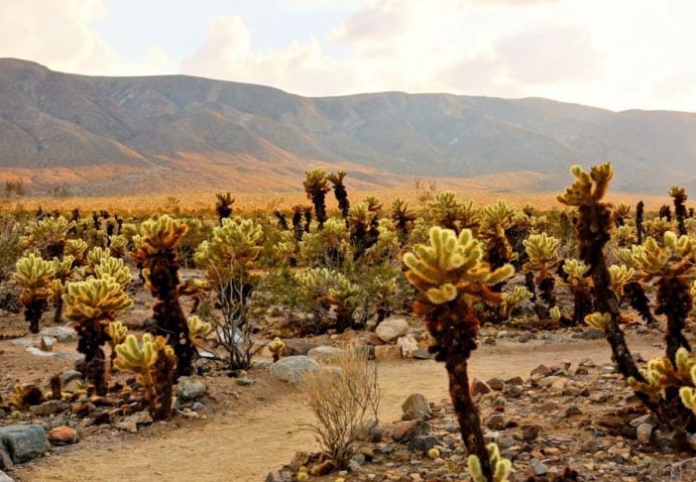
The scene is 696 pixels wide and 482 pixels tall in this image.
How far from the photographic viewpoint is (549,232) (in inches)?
1067

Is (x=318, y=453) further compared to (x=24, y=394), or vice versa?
(x=24, y=394)

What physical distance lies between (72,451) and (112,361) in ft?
5.74

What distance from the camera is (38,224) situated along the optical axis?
986 inches

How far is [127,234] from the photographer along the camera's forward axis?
89.9ft

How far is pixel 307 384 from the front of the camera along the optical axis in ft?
26.5

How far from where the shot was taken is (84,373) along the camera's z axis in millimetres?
11840

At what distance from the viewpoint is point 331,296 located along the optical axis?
52.3 ft

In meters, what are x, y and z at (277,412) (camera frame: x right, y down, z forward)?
(-1.09, 2.63, 10.43)

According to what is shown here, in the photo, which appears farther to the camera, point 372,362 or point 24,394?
point 372,362

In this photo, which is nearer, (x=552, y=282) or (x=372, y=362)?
(x=372, y=362)

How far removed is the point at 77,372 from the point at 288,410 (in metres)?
4.12

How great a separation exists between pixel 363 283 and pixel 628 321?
20.0 ft

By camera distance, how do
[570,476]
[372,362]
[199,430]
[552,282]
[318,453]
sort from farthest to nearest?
1. [552,282]
2. [372,362]
3. [199,430]
4. [318,453]
5. [570,476]

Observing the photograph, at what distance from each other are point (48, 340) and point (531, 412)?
10713 millimetres

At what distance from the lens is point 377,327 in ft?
50.8

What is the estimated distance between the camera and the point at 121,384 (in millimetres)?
11849

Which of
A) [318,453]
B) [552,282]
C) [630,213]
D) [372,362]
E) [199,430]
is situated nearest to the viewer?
[318,453]

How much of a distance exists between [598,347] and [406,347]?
13.0ft

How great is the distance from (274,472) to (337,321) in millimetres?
8926

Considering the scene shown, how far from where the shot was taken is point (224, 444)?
353 inches

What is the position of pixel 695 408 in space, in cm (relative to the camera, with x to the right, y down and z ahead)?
(260, 126, 520)

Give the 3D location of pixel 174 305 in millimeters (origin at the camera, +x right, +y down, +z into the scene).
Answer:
(-2737, 1031, 10801)
